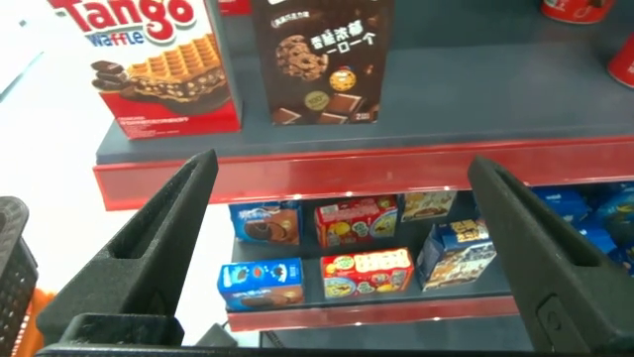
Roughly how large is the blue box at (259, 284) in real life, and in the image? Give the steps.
True span: about 12.2 cm
Opposite edges: (218, 288), (301, 281)
Apparent span = sqrt((301 - 218)^2 + (288 - 281)^2) = 83 px
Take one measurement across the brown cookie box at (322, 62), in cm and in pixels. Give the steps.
True span: about 7.9 cm
Opposite edges: (261, 62), (384, 62)
Apparent span = 384 - 261 = 123 px
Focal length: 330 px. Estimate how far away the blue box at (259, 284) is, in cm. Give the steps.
Depth = focal length * true span / apparent span = 330 * 12.2 / 83 = 48.5 cm
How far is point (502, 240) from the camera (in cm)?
10.3
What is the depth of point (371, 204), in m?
0.545
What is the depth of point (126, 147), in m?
0.245
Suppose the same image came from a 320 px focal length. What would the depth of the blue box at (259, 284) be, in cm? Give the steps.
Depth = focal length * true span / apparent span = 320 * 12.2 / 83 = 47.0 cm
